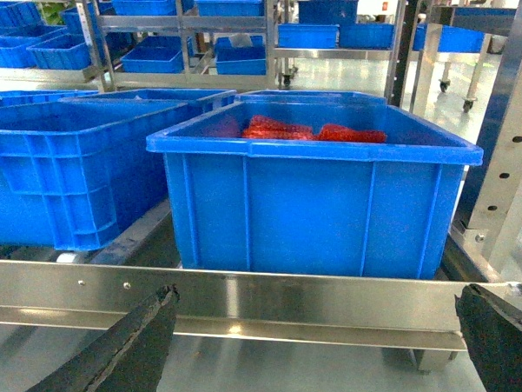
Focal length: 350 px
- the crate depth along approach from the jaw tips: 26.5 cm.
